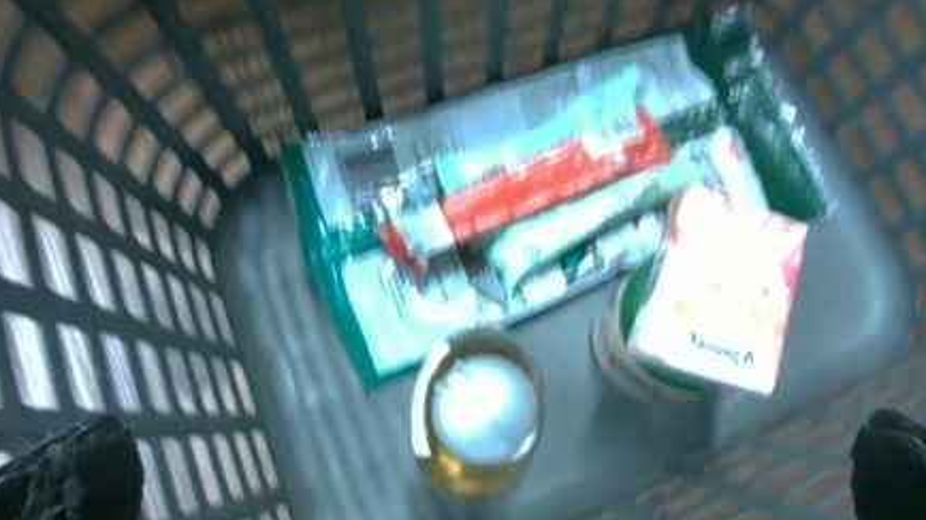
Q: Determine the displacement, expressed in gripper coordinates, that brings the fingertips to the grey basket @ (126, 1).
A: 0.131 m to the left / 0.031 m up / 0.179 m forward
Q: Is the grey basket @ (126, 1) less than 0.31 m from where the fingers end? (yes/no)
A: Yes
